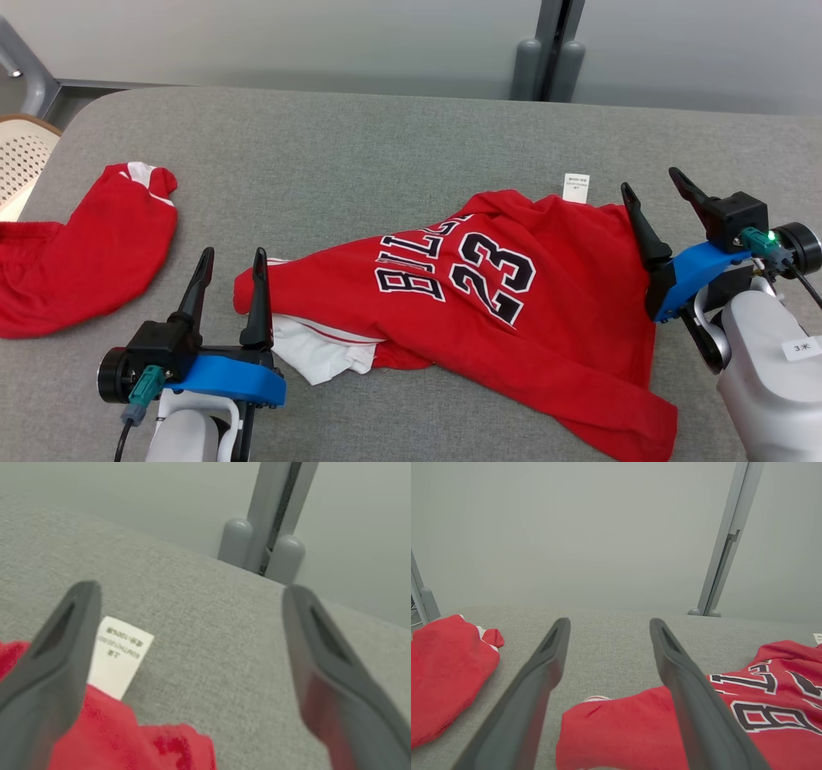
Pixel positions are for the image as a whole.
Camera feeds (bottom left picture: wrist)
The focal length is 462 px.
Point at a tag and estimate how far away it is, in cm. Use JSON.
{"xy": [120, 656], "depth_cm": 19.7}
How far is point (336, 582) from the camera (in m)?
0.60
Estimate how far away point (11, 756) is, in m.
0.07
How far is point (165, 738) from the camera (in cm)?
18.5
